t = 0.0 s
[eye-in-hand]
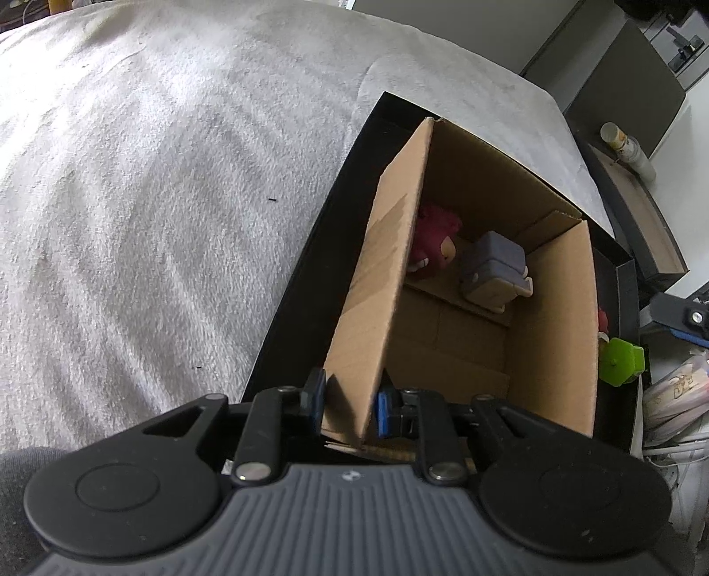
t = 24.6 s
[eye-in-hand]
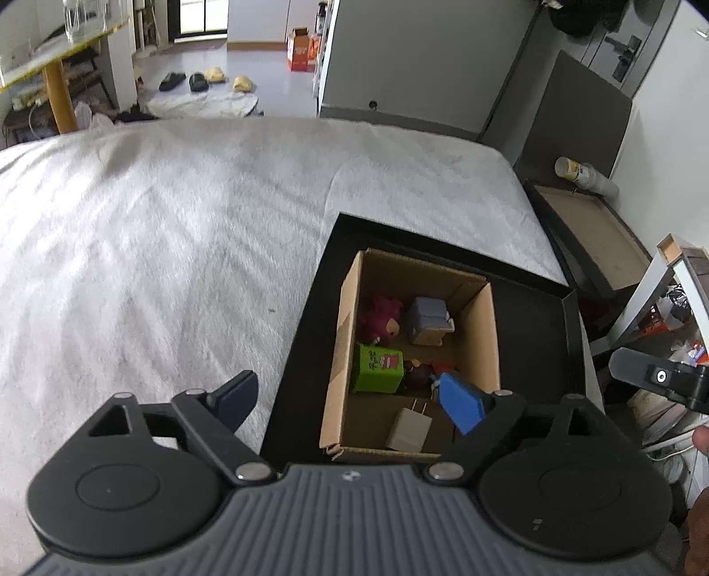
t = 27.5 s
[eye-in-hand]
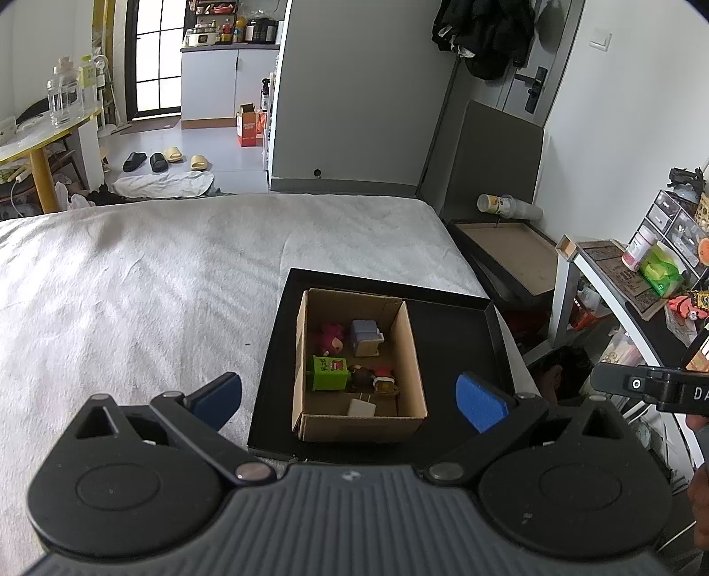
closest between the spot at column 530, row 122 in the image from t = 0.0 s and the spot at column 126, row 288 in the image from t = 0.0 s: The spot at column 126, row 288 in the image from t = 0.0 s.
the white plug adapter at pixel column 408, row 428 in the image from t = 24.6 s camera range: 28 cm.
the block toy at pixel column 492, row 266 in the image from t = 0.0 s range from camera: 19 cm.
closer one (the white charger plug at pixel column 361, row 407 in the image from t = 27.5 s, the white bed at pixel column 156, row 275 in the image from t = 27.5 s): The white charger plug.
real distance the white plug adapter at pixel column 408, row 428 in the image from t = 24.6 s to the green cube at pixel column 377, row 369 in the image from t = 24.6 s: 6 cm.
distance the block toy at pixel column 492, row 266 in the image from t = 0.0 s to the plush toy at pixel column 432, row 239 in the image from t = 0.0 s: 4 cm.
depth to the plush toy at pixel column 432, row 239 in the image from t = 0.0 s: 19 cm.
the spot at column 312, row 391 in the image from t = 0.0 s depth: 11 cm.
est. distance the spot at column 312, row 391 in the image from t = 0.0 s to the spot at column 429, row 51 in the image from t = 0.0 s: 50 cm.
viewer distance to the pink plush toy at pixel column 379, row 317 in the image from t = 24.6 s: 35 cm.
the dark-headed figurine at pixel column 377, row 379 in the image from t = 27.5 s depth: 43 cm.
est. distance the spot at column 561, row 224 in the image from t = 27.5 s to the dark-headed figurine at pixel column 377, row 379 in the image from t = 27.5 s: 124 cm.
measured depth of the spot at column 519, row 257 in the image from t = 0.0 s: 20 cm.
